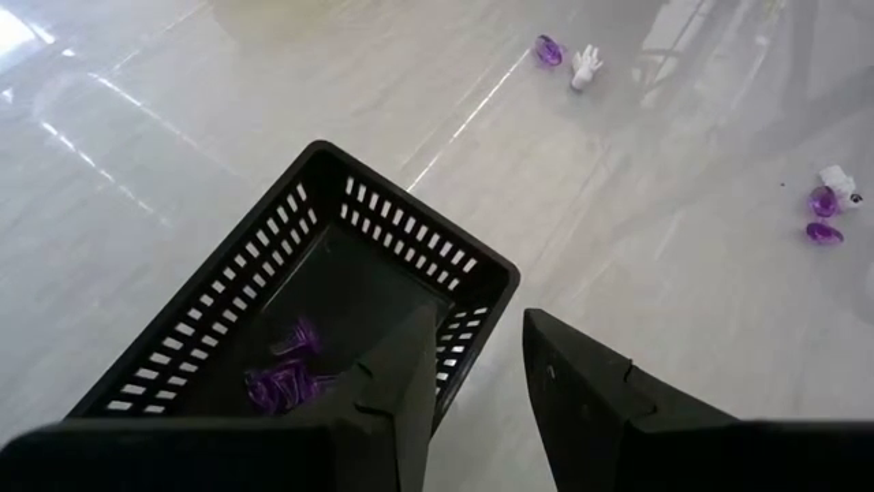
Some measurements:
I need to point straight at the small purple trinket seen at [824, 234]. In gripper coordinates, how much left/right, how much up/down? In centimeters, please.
25.9 centimeters right / 3.9 centimeters down
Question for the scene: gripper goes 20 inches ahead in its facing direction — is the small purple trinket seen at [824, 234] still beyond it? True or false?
false
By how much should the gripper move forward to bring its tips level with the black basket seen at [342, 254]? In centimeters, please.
12.5 centimeters
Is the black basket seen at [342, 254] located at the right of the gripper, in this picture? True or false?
false
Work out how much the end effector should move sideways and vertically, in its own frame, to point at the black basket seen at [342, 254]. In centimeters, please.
6.3 centimeters left / 2.8 centimeters down
